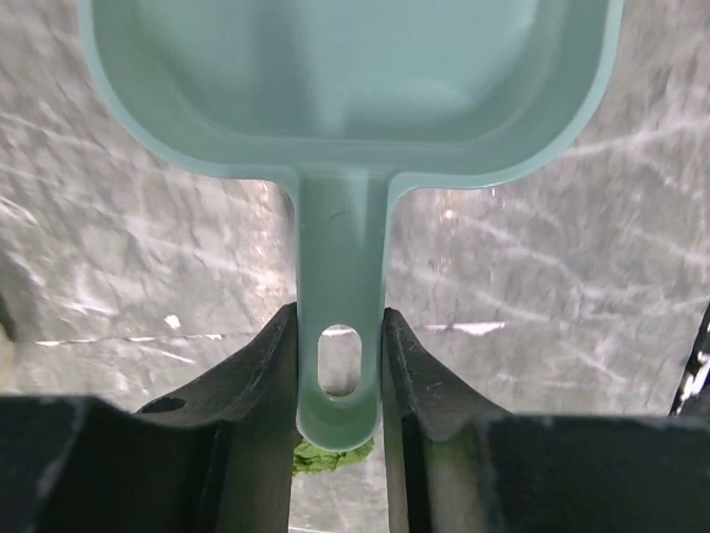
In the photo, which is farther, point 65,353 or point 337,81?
point 65,353

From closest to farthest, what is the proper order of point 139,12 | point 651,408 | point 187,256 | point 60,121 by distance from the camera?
1. point 139,12
2. point 60,121
3. point 187,256
4. point 651,408

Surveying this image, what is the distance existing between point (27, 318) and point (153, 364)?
0.06m

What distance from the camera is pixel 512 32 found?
137 millimetres

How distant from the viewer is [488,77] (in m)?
0.14

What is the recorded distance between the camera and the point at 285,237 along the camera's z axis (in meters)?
0.20

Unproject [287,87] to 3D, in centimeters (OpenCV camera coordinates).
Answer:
(-2.1, -5.5, 14.6)

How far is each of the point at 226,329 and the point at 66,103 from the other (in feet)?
0.35

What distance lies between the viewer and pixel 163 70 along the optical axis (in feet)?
0.47

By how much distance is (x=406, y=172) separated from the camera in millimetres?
125

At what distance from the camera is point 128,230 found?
194mm

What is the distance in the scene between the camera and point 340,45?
14.1 cm

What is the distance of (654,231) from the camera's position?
8.27 inches

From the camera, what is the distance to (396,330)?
0.12m

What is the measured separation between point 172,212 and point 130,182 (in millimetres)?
19

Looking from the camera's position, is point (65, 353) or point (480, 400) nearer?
point (480, 400)

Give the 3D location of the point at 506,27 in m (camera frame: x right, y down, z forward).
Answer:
(0.044, -0.070, 0.137)

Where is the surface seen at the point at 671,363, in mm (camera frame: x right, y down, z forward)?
(165, 51, 245)

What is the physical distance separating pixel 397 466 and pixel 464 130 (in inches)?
4.30

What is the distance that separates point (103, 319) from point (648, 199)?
24.3cm

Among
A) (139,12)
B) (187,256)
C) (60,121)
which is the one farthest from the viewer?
(187,256)

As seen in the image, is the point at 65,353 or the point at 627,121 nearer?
the point at 627,121

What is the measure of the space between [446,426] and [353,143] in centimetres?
10.5
